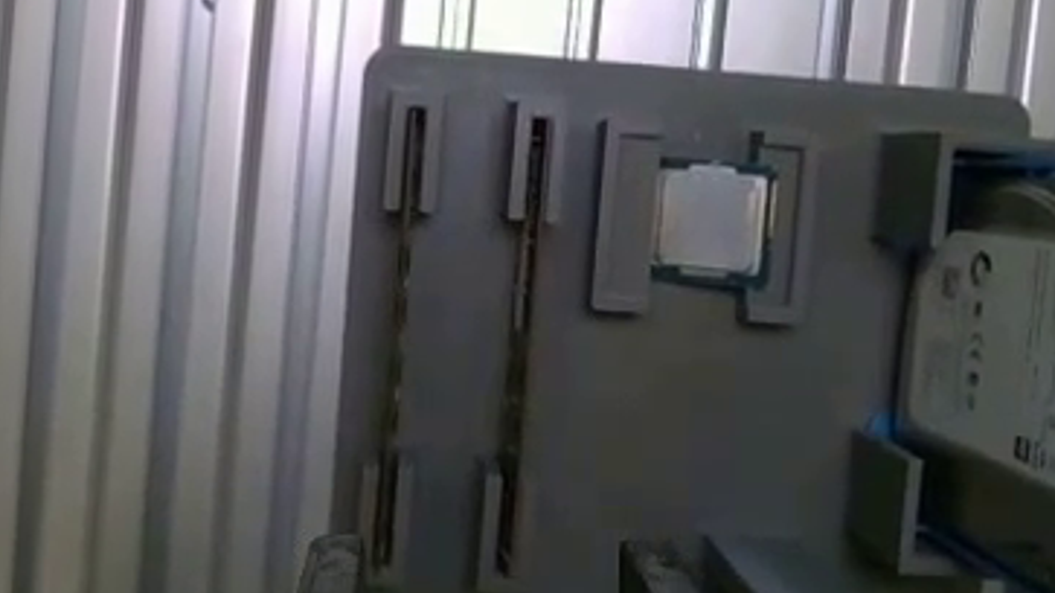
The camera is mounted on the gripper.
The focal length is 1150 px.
Question: Dragging the processor chip near column 707, row 219 to the left in the image: away from the centre or toward the centre?
Answer: toward the centre

Question: Pushing a blind up over this picture from the bottom, which disappears first: the processor chip near column 707, row 219 or the ram near column 399, row 353?
Answer: the ram

Question: If you cut the picture in two and binned the half without the part of the grey holder near column 701, row 437, which half, right or left, did you bin?
Answer: left

